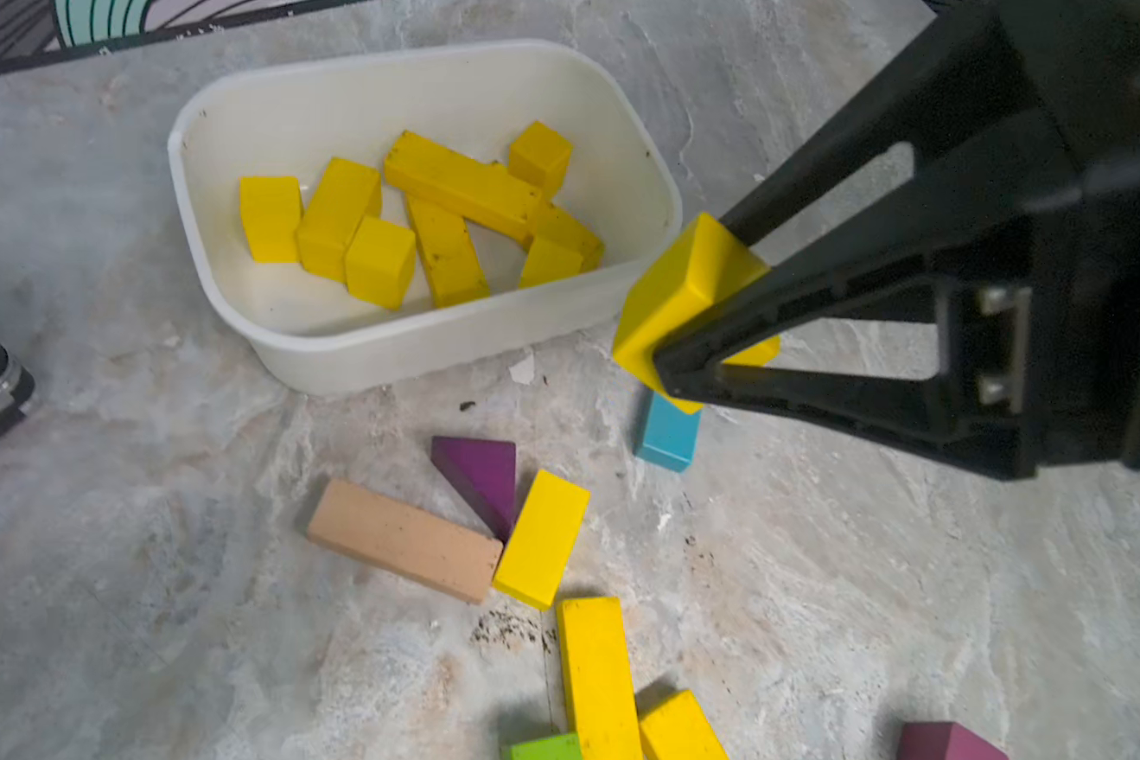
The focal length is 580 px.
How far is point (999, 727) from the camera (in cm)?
30.7
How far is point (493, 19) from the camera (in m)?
0.448
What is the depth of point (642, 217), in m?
0.343
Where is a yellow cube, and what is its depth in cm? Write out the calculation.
Pixel: (348, 191)
Edges: (312, 273), (364, 166)
Apparent size = √((364 - 312)² + (273 - 166)²) = 119 px
Physical size ≈ 6.4 cm
Distance = focal length × physical size / apparent size = 580 × 6.4 / 119 = 31.2 cm
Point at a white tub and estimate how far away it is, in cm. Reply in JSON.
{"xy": [267, 123], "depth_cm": 31.5}
